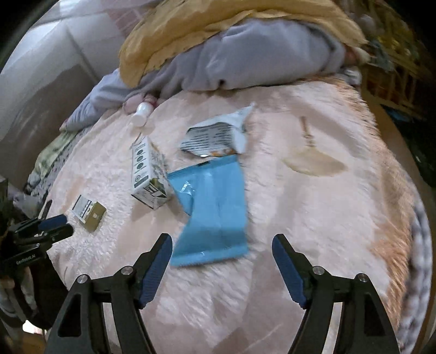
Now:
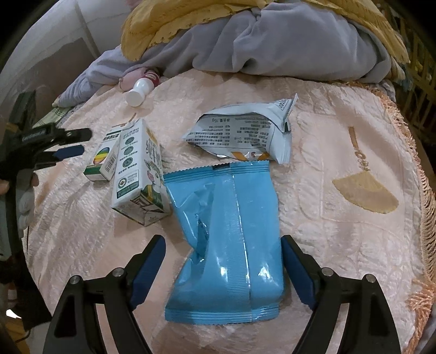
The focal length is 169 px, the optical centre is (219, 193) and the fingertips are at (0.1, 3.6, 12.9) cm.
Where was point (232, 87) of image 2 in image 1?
[213, 102]
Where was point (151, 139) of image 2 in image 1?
[155, 150]
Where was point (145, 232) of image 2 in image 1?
[154, 214]
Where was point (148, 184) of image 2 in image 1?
[154, 177]
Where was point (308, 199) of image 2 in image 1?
[264, 174]
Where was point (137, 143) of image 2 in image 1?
[145, 153]
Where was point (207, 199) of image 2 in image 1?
[195, 185]
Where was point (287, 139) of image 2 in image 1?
[245, 136]
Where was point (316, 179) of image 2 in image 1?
[270, 160]
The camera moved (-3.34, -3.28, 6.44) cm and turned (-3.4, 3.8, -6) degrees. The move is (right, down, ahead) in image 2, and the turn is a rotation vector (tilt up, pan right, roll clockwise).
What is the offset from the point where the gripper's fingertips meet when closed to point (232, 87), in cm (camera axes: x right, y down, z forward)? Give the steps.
Match in image 1: (213, 102)
Lens distortion: too large to triangulate
Estimated depth ≈ 23.9 cm
Right of the camera ≈ 2.1 cm
Down from the camera ≈ -17.6 cm
From the fingertips = (right, down, depth) − fingertips = (2.1, -17.6, 23.9) − (0.1, 3.6, 12.9) = (2.0, -21.2, 11.0) cm
If I closed now, would that point be between the fingertips? no
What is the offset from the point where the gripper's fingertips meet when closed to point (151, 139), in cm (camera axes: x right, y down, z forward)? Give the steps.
Match in image 1: (155, 150)
Lens distortion: small
Corrected for the turn = (155, 150) rotated by (3.4, -3.8, 6) degrees = (146, 130)
Parallax in y = 130 − 139 = -9 px, too small to triangulate
Estimated depth ≈ 18.1 cm
Right of the camera ≈ -8.0 cm
Down from the camera ≈ -6.3 cm
From the fingertips = (right, down, depth) − fingertips = (-8.0, -6.3, 18.1) − (0.1, 3.6, 12.9) = (-8.1, -9.9, 5.2) cm
If I closed now, would that point be between the fingertips? no
